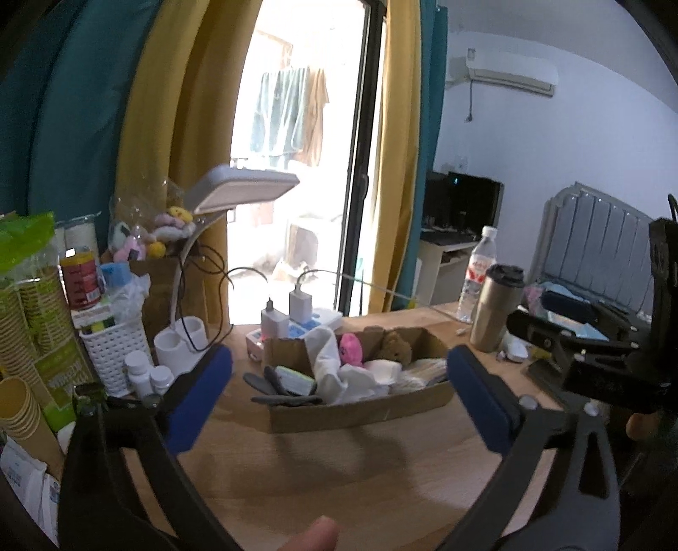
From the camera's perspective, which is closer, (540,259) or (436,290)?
(436,290)

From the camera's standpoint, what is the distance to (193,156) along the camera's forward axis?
41.7 cm

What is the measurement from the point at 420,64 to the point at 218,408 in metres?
1.367

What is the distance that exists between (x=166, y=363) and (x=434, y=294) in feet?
4.828

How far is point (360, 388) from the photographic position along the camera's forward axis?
0.899ft

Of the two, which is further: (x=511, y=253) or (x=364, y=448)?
(x=511, y=253)

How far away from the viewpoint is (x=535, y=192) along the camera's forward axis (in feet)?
5.140

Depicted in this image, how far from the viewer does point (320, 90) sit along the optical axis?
1383 mm

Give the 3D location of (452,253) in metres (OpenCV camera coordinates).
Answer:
(0.717, -0.130, 1.509)

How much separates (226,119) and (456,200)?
5.836ft

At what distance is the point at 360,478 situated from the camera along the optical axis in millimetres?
223

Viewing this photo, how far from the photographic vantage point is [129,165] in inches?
13.31

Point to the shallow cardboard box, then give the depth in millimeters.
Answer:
[360, 413], 274 millimeters

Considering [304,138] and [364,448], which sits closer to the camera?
[364,448]

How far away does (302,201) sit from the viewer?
1.766 meters

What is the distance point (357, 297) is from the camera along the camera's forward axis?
1.551m

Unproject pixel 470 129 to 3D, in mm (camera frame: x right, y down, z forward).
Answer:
(1126, -1226, 1739)

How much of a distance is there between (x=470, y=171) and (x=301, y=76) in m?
1.488
